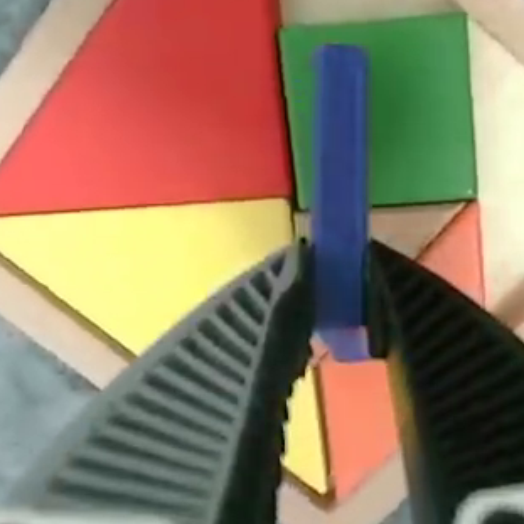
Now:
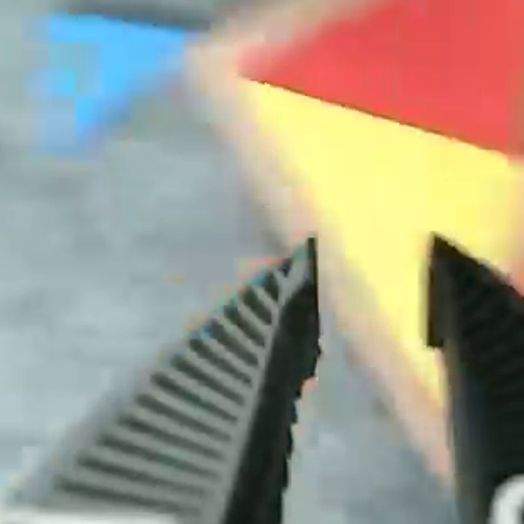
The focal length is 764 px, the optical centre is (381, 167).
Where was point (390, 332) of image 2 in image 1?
hidden
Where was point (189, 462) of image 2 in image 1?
on the gripper
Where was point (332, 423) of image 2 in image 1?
out of view
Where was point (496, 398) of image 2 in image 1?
on the gripper
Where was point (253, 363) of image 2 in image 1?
on the gripper
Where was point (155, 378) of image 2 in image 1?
on the gripper
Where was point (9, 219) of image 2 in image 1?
out of view
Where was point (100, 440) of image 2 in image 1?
on the gripper
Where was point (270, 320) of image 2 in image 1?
on the gripper
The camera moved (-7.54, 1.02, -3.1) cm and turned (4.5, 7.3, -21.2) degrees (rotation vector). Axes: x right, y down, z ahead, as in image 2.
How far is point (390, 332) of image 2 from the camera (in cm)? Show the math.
In image 1: hidden, so can't triangulate
Estimated depth: about 18.6 cm
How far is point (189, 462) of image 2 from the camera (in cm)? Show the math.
In image 1: it moves with the camera, so can't triangulate
Estimated depth: about 8.2 cm
